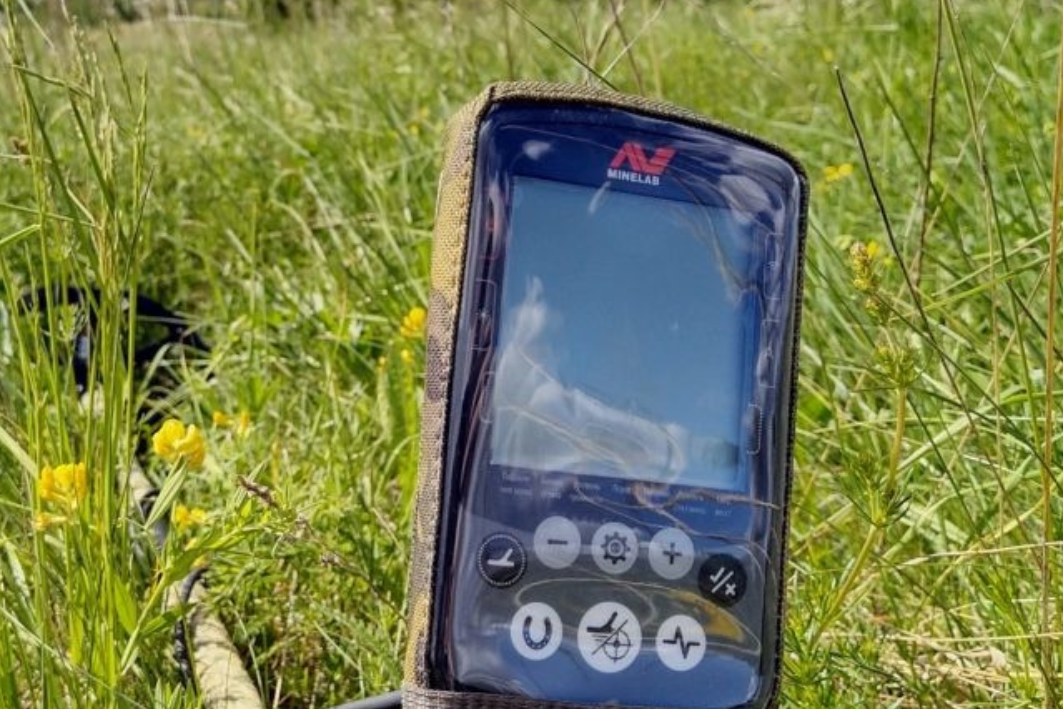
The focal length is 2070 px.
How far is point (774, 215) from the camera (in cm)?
52.9
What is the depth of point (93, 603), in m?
0.627
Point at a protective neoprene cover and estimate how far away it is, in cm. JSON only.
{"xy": [563, 518], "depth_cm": 51.4}
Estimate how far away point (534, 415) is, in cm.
51.3
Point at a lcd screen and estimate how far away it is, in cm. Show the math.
Pixel: (624, 337)
Opposite edges: (591, 187), (651, 480)
Span in pixels = sqrt((651 - 591)^2 + (480 - 187)^2) = 299 px
Actual span ≈ 7.5 cm
Depth = focal length * actual span / span in pixels = 2070 * 7.5 / 299 = 51.9 cm
